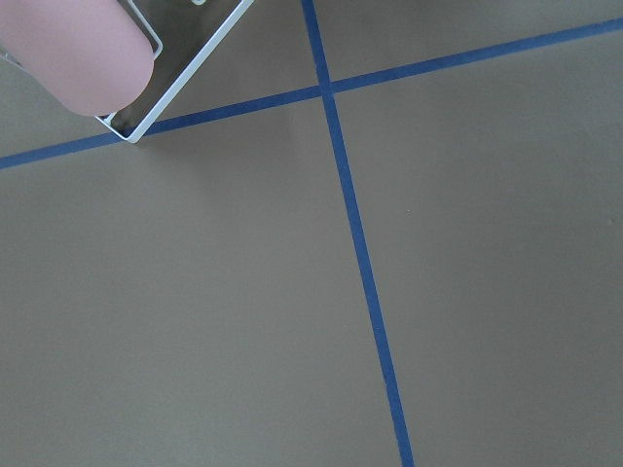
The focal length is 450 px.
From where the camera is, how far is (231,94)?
385mm

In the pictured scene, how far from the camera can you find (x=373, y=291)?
37.8 cm

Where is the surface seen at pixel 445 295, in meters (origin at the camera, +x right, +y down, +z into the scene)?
(0.111, 0.049, 0.376)

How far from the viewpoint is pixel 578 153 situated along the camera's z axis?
0.374m

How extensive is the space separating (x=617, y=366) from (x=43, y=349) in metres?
0.481

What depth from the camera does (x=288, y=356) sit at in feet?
1.243

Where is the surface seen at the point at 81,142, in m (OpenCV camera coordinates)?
(-0.198, -0.080, 0.388)

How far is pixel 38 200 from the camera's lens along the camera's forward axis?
388 millimetres

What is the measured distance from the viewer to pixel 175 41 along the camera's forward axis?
1.262ft

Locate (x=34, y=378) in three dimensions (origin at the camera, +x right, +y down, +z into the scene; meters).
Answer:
(-0.237, 0.122, 0.385)

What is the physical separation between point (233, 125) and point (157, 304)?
0.538 ft

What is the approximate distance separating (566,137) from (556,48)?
0.076 meters

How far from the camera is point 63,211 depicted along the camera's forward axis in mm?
387

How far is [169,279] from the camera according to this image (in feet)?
1.258

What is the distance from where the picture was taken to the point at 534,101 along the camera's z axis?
1.234ft

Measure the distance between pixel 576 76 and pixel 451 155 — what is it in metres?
0.123

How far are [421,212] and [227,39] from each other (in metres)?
0.220

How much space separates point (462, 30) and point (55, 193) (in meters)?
0.372
